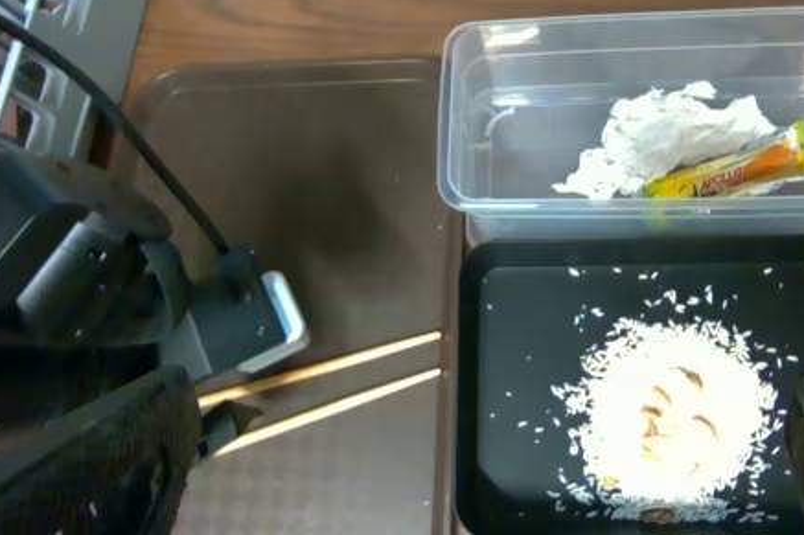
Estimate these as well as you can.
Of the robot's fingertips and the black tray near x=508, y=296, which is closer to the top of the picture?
the black tray near x=508, y=296
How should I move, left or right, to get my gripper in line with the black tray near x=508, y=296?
right
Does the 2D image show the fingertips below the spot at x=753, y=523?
no
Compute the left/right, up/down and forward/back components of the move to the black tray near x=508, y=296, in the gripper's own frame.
1.6 cm to the right, 17.2 cm down, 29.5 cm forward
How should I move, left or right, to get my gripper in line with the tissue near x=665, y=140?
right
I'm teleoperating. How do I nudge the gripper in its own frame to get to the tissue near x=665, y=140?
13.0 cm to the right, 7.0 cm down, 34.6 cm forward
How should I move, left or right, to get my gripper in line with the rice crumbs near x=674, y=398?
right
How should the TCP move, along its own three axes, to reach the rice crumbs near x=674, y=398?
12.5 cm to the right, 21.3 cm down, 23.5 cm forward
